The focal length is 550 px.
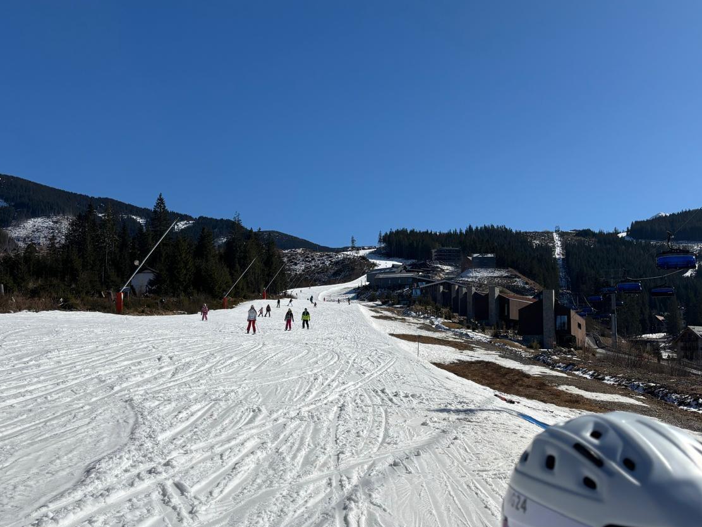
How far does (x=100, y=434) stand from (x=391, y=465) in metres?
4.11

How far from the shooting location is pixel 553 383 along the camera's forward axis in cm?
2227

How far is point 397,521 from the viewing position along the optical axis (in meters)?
5.32

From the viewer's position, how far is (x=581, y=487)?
160 cm

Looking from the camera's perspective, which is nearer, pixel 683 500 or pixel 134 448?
pixel 683 500

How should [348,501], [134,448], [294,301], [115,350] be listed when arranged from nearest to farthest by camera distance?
[348,501]
[134,448]
[115,350]
[294,301]

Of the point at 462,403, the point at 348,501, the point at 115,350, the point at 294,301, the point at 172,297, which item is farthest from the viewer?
the point at 294,301

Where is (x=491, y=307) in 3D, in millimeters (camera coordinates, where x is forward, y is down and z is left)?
(74084, 6245, -19485)

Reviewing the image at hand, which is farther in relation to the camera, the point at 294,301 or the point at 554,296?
the point at 294,301

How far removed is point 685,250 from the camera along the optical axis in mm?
18768

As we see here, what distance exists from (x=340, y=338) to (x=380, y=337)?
242 inches

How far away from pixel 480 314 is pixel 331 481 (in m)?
73.8

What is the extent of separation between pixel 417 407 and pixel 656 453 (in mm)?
10635

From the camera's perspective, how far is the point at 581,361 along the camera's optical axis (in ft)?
119

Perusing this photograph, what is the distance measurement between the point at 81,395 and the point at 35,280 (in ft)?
211

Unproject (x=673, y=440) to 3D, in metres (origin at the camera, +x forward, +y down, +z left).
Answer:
(1.64, 0.56, -1.03)

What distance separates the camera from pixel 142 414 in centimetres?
917

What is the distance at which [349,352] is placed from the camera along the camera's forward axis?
21.8 metres

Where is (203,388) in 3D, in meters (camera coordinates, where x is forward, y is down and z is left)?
(11.80, 2.69, 3.10)

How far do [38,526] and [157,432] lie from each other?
11.0 ft

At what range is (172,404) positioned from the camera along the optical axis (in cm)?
1013

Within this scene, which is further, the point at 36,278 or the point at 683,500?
the point at 36,278

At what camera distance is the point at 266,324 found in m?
36.5
